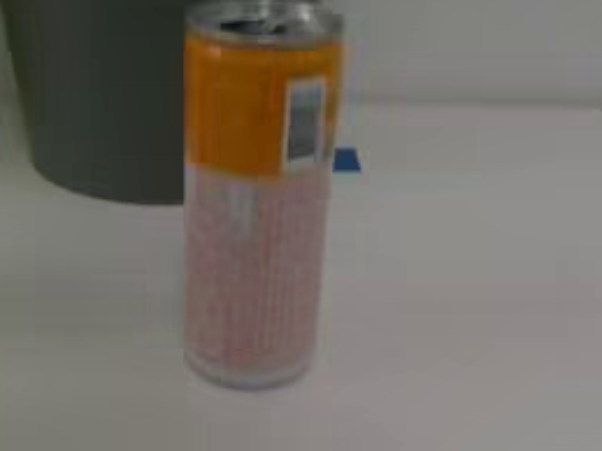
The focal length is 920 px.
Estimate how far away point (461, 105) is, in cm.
63.7
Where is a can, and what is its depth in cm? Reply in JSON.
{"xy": [261, 98], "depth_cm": 28.3}
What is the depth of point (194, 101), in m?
0.298
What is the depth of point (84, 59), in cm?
44.5
